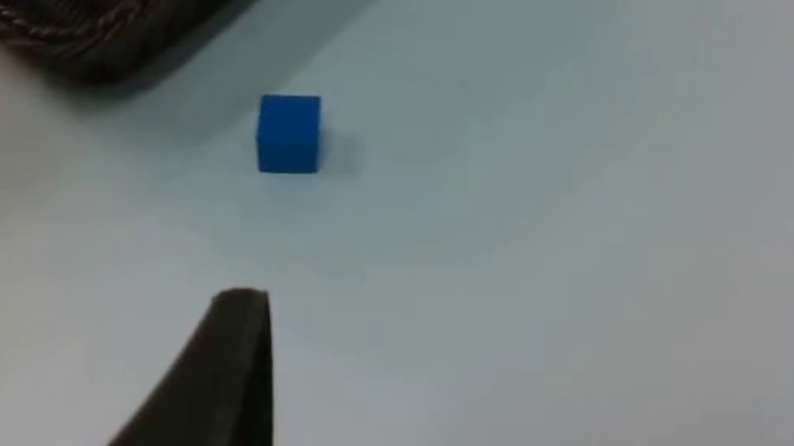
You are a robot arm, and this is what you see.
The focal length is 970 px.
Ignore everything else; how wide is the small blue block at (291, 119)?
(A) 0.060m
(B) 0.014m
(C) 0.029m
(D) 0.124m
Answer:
C
